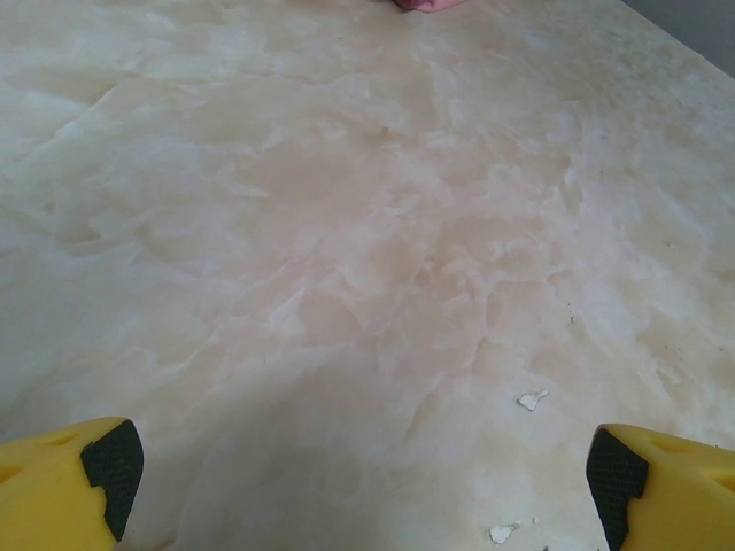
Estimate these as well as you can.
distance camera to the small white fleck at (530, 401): 18.1 cm
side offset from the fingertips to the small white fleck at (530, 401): right by 6.7 cm
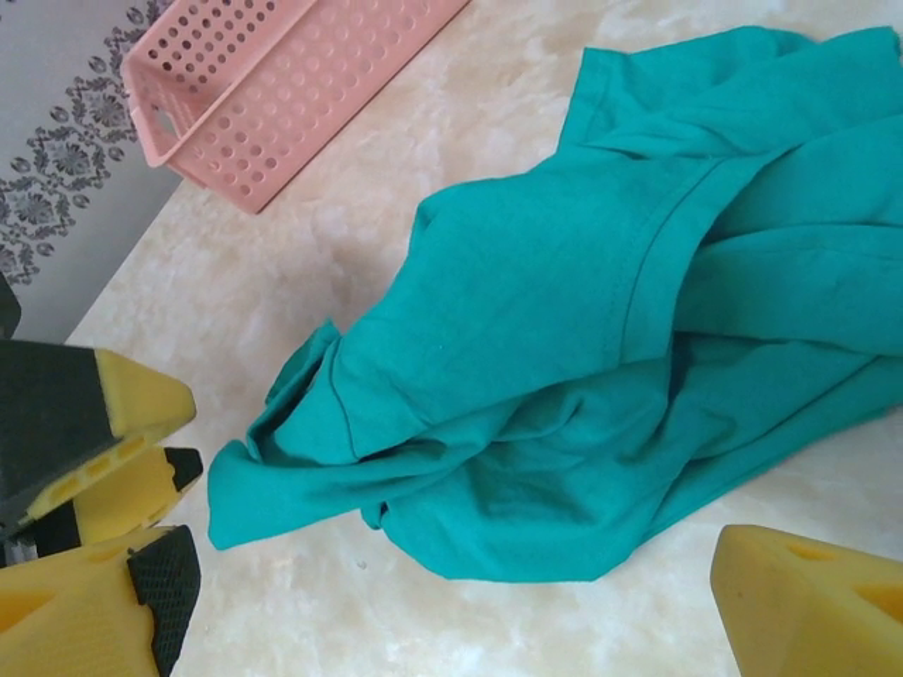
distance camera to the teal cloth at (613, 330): 19.4 cm
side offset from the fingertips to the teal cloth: right by 5.6 cm
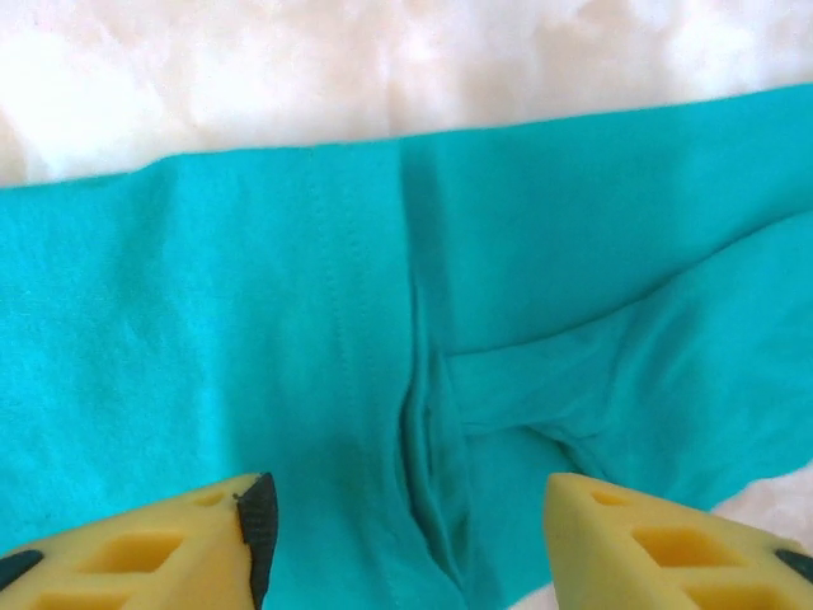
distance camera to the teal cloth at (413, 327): 14.2 cm
